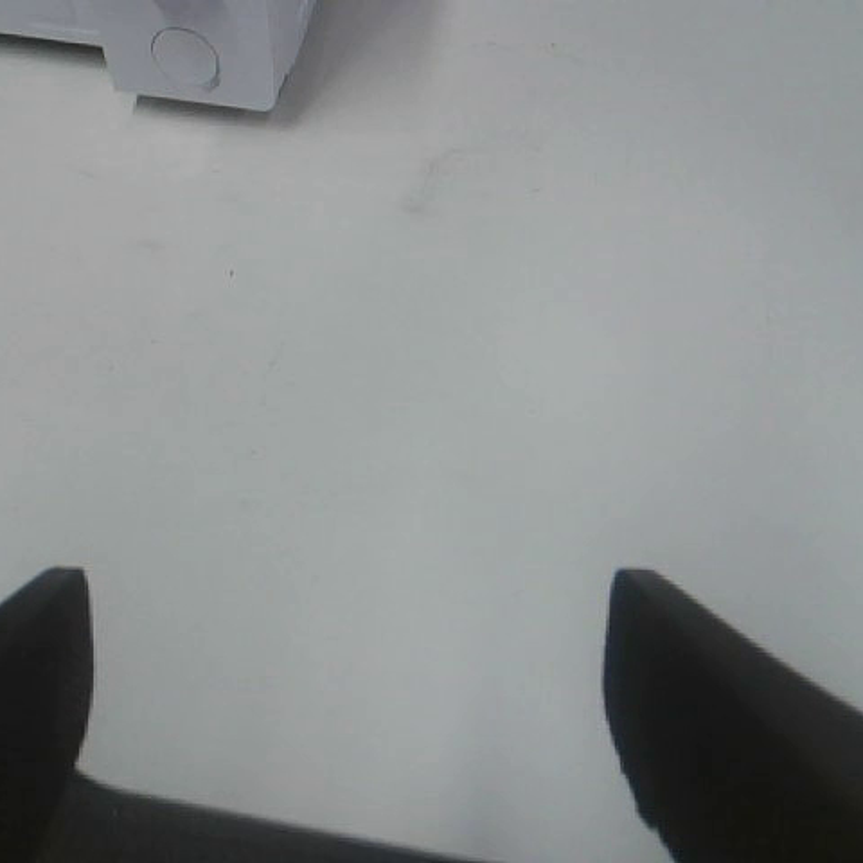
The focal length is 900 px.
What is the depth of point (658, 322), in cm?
44.1
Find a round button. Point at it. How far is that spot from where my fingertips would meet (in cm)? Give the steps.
Where the fingertips would meet: pixel (354, 630), depth ≈ 12.0 cm
Round button: pixel (186, 58), depth ≈ 47.4 cm
Forward = object depth − fingertip depth = 47.4 − 12.0 = 35.4 cm
Right of the fingertips ≈ -8.8 cm
Down from the fingertips ≈ -20.9 cm
Straight-line distance = √(forward² + right² + down²) = √(35.4² + (-8.8)² + (-20.9)²) = 42.0 cm
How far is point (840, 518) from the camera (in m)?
0.383
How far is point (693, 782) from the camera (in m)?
0.097
